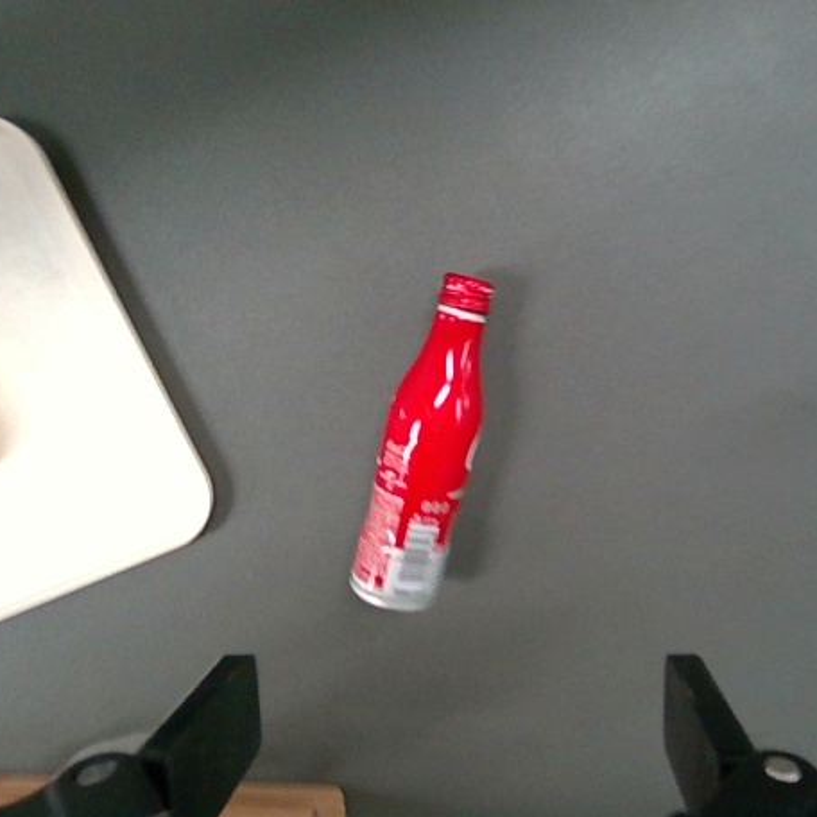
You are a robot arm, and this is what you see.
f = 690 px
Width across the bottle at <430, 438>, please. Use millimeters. Around 50 millimeters.
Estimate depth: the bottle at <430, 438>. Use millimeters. Around 368 millimeters.
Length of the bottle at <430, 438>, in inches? Around 7.4 inches.
